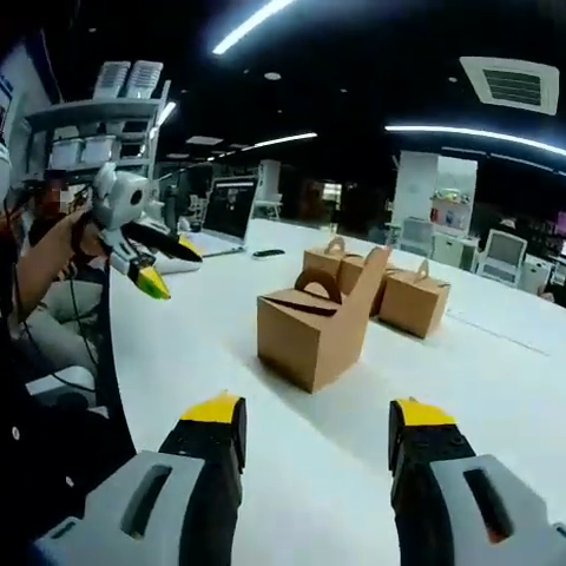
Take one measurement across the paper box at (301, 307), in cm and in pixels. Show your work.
True size ≈ 12.3 cm
Edge pixels: (263, 296), (366, 326)
Size in the image = √((366 − 263)² + (326 − 296)²) = 107 px
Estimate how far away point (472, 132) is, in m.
2.703
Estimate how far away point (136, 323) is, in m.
0.319
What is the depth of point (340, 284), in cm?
49.7
